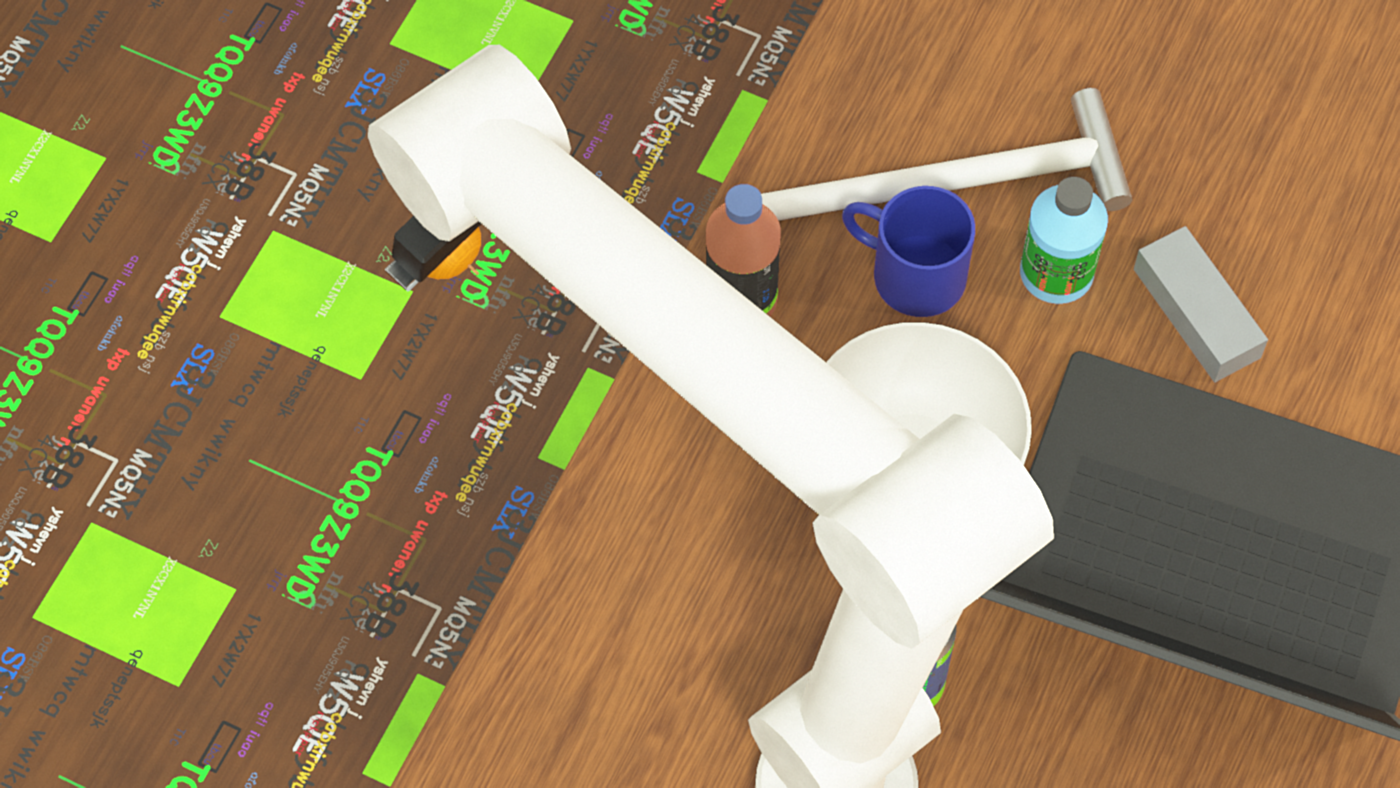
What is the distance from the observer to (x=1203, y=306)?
2.454 m

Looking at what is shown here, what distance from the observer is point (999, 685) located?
2.343 meters

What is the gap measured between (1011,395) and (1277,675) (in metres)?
0.313

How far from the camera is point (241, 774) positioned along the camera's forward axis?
2943mm

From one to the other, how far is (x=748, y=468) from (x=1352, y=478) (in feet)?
1.639

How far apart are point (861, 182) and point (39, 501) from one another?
104.8 cm

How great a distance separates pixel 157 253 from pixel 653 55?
1.972 feet

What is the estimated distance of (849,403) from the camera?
5.772ft

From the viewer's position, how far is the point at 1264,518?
2393mm

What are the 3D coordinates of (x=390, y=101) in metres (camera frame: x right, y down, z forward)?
(-0.349, -0.330, 3.289)

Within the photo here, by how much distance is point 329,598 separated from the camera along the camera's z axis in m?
3.026

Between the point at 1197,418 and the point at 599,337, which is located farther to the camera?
the point at 599,337

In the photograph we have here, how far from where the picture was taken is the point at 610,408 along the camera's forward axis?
8.043 feet

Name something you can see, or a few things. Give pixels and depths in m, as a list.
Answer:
- block (1200, 304): 2.455 m

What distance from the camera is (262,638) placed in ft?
9.864

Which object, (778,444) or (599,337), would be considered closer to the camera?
(778,444)

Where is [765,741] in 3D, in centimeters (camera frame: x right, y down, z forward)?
(4.8, 25.7, 215.3)
